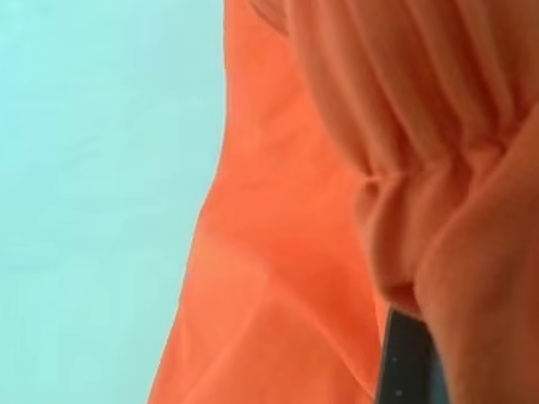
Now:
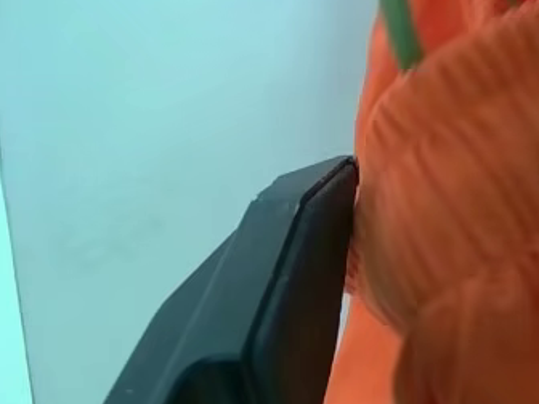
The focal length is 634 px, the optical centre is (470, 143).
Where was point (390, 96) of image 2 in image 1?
moved
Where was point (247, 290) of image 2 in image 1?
on the gripper
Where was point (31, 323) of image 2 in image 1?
out of view
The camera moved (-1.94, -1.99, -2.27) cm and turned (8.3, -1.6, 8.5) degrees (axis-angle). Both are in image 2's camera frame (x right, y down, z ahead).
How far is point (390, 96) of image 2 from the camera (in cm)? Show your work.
In image 1: it moved, so can't triangulate
Estimated depth ≈ 9.0 cm
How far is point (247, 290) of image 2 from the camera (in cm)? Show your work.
In image 1: it moves with the camera, so can't triangulate
Estimated depth ≈ 6.7 cm
